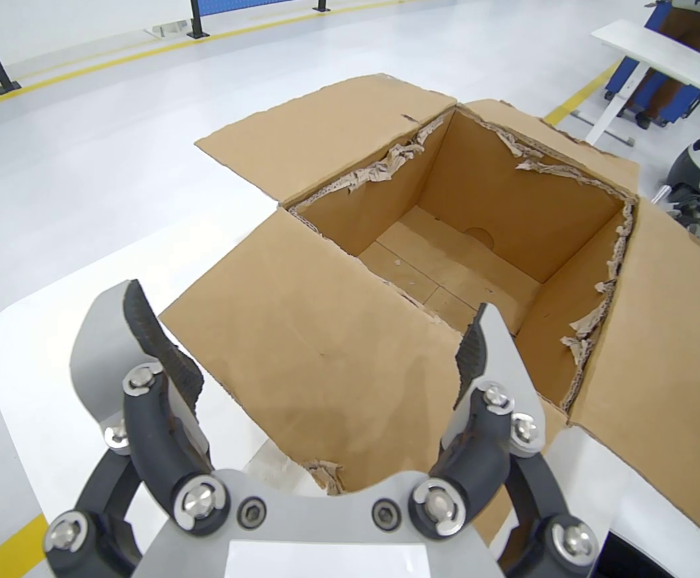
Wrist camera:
Query: For my depth test, please say which of pixel (466, 271) and pixel (600, 73) is the farther object.
Result: pixel (600, 73)
Query: Need the farther of pixel (576, 366) and pixel (333, 472) from the camera.
Result: pixel (576, 366)
Query: What is the depth value of pixel (623, 300) (centimetres)? Roughly is fine. Just the number.
Result: 24
Query: How much distance lies between pixel (466, 271) and pixel (623, 300), point to point (centimetres)? Roughly is fine. Just the number.
Result: 23
Query: Compute the depth of pixel (472, 97) in camera coordinates. [centimetres] Roughly is fine. Just the number.
Result: 236
Query: Tell me the distance from the viewpoint to pixel (43, 108). [centimetres] Roughly is fine. Just the number.
Result: 160
Query: Distance between pixel (576, 366) and pixel (333, 472) please
[centimetres] Roughly is fine. Just the number.
Result: 17
